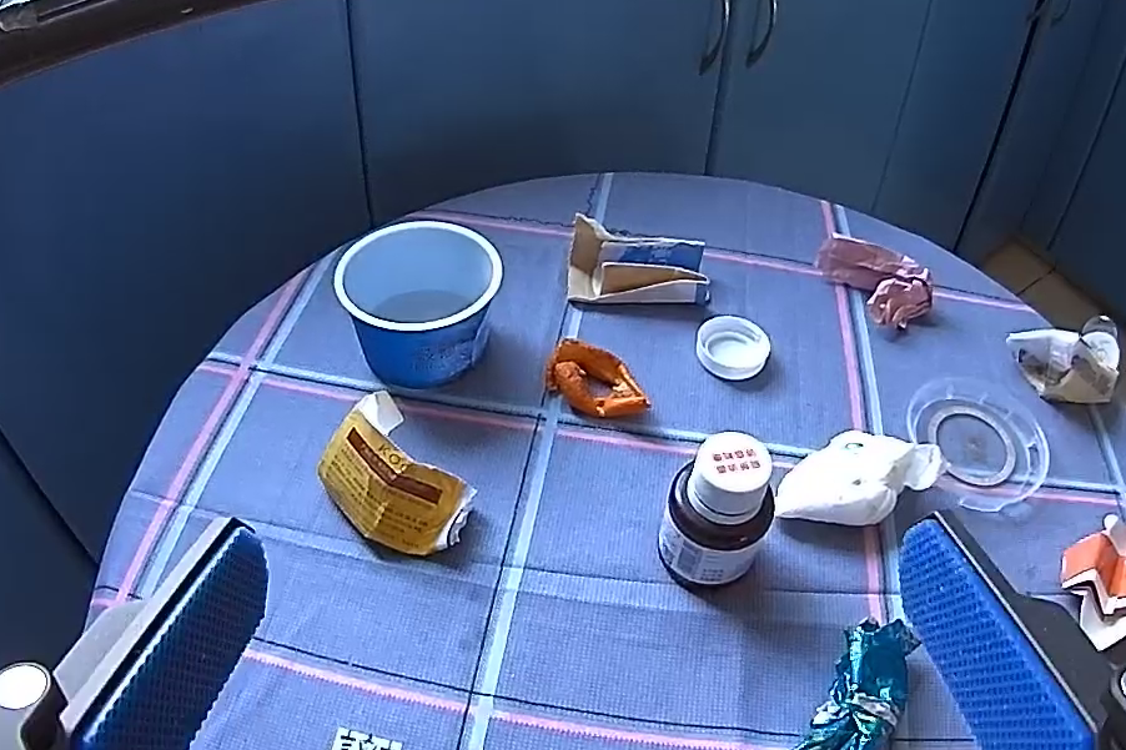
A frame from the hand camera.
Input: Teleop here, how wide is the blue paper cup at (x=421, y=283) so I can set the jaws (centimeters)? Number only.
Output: 8.2
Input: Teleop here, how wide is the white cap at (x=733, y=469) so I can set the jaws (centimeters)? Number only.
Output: 2.9
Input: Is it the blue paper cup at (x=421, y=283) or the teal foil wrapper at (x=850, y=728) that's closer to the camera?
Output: teal foil wrapper
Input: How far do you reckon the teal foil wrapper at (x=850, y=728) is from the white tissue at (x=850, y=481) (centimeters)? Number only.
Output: 12.1
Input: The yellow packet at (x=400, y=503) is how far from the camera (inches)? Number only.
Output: 12.5
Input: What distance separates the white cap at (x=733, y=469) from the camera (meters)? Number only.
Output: 0.284
